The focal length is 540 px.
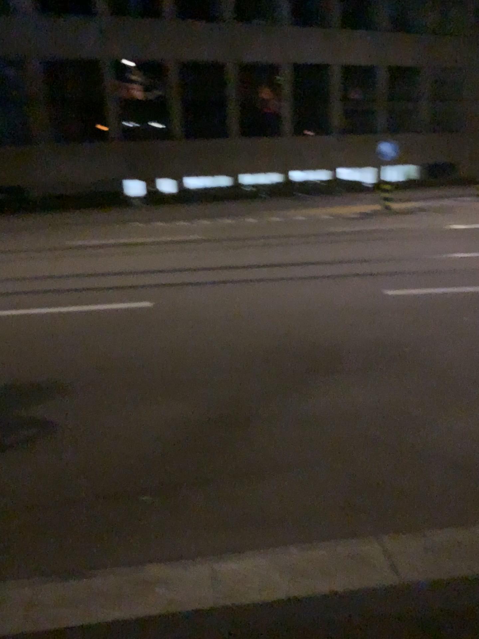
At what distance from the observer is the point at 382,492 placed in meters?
2.77

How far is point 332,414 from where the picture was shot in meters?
3.60

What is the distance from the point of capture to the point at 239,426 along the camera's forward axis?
11.6ft

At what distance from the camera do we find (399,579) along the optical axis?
2.07 meters

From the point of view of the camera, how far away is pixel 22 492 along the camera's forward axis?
2973mm

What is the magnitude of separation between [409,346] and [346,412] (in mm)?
1248

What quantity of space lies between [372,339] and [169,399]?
74.7 inches

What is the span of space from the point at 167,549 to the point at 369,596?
92 centimetres

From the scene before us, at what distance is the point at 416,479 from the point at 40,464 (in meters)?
2.18

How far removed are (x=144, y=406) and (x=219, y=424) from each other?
0.63 metres

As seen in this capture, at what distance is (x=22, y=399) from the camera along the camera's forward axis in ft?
13.6

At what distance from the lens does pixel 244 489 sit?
286 centimetres

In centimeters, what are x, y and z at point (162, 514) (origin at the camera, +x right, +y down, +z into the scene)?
(-38, 102, 270)

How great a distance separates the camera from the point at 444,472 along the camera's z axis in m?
2.92

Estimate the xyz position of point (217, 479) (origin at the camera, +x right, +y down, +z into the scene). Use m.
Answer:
(-0.12, 0.92, 2.96)

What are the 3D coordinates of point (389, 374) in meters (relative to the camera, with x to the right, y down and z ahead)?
(1.16, 0.48, 4.13)

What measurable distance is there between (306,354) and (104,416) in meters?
1.76

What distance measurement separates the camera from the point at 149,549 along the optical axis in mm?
2441
